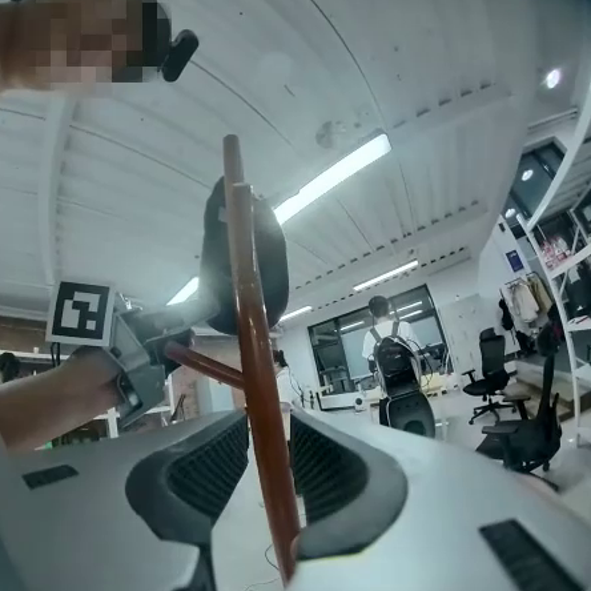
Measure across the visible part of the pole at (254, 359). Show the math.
Actual size ≈ 3.1 cm
Edge pixels: (241, 362), (272, 357)
Size in pixels = √((272 - 241)² + (362 - 357)²) = 31 px
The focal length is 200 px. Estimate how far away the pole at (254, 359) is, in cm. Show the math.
Distance = focal length · actual size / size in pixels = 200 · 3.1 / 31 = 20.0 cm
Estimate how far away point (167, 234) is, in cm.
199.3
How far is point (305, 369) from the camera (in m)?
5.079
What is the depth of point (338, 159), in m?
1.108
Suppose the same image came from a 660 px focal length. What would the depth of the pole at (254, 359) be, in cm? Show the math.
Distance = focal length · actual size / size in pixels = 660 · 3.1 / 31 = 66.0 cm
